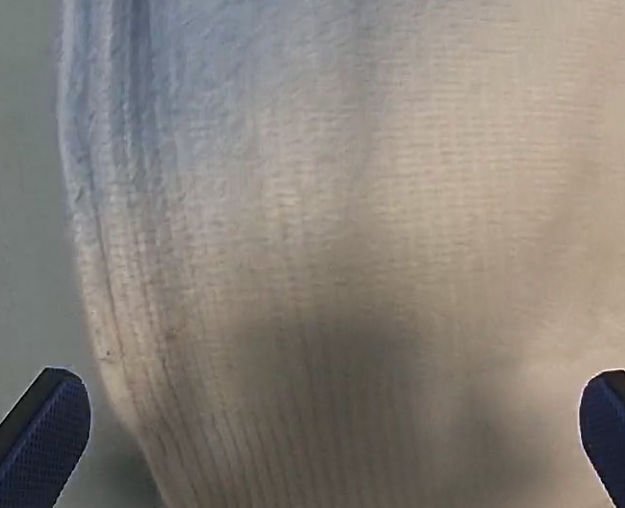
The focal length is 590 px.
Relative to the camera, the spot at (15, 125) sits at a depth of 220 millimetres.
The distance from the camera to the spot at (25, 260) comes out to 226 millimetres.
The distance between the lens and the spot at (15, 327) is 228 millimetres.
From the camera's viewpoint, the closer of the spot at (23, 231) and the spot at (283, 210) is the spot at (283, 210).
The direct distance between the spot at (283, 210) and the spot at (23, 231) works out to 123 millimetres.
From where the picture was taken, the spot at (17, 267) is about 226 millimetres away.
